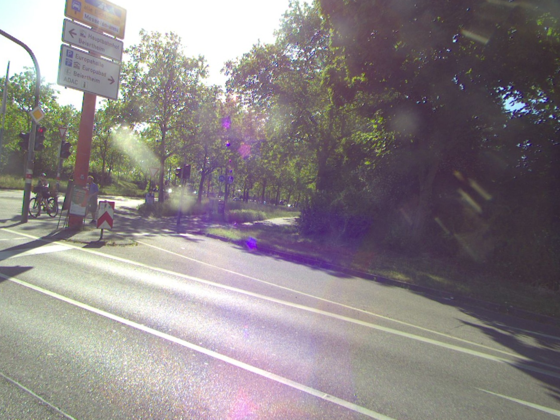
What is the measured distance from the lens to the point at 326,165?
117 feet

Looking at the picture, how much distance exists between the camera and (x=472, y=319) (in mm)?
8404

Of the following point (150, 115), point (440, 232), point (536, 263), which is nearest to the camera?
point (536, 263)

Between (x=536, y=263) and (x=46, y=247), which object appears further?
(x=536, y=263)

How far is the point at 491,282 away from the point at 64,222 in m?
13.9

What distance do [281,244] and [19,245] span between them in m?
9.09

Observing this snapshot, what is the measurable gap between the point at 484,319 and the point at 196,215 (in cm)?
2169

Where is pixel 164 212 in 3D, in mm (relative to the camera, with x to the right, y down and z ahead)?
(-7199, 156, 25808)

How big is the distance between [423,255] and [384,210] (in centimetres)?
278

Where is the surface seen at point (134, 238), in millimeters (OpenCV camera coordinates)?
(-4760, 888, 13464)

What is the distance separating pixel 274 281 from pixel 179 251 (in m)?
3.73

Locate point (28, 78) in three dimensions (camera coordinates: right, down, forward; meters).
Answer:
(-23.37, -11.80, 36.98)

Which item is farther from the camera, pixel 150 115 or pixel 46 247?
pixel 150 115

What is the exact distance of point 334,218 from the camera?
1722 cm

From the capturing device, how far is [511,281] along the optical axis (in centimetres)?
1223

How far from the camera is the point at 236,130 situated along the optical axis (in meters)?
31.4

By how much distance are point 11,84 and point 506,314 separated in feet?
139

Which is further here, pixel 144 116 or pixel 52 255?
pixel 144 116

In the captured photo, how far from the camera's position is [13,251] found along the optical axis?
794cm

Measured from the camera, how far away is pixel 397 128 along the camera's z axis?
1282cm

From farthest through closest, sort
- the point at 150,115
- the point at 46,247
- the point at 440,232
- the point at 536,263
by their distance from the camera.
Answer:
the point at 150,115, the point at 440,232, the point at 536,263, the point at 46,247

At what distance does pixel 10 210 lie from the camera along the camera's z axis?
16370mm

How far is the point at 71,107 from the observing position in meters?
72.0
